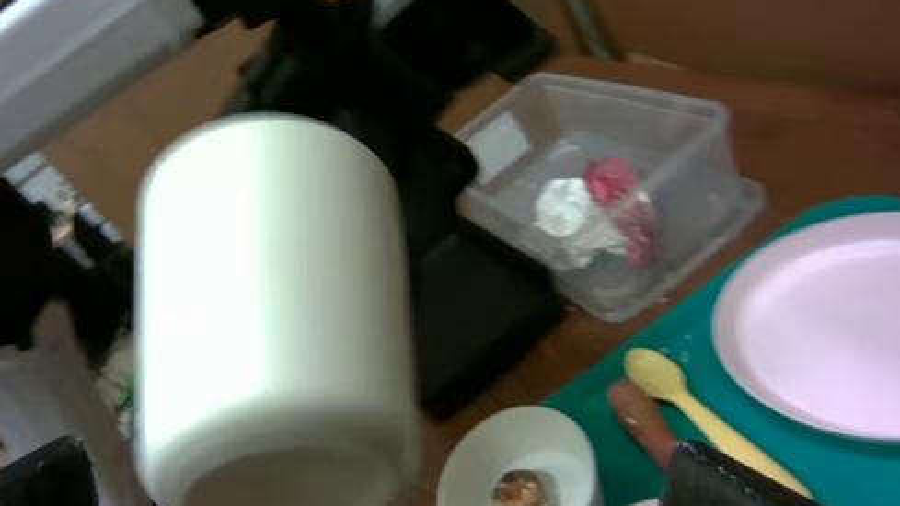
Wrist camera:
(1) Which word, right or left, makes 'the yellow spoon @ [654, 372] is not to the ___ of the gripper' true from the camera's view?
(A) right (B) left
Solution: B
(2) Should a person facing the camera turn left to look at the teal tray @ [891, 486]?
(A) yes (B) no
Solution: A
